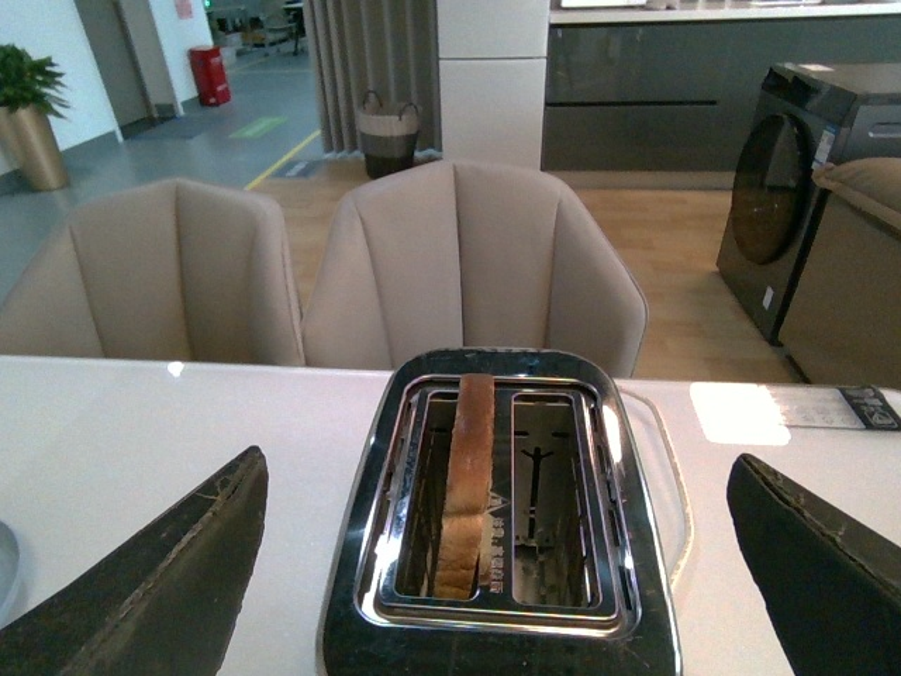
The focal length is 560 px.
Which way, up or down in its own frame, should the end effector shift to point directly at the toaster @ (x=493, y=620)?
down
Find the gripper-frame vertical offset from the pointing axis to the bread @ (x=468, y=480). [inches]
4.4 inches down
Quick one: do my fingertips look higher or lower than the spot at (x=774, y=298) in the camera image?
lower
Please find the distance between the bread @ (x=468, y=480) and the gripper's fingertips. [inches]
around 6.3 inches
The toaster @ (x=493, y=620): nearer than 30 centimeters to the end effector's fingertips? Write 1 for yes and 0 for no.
1
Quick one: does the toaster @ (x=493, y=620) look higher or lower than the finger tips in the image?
lower
